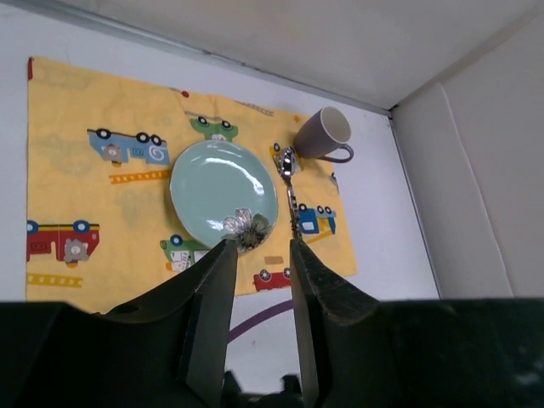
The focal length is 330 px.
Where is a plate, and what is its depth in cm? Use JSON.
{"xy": [223, 195], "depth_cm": 55.9}
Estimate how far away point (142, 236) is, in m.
0.468
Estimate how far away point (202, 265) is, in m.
0.108
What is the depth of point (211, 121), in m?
0.598
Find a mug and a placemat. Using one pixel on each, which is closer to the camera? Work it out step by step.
Mug: at (325, 133), depth ≈ 61.9 cm
Placemat: at (106, 237), depth ≈ 44.0 cm
Depths: 44.0 < 61.9
Answer: placemat
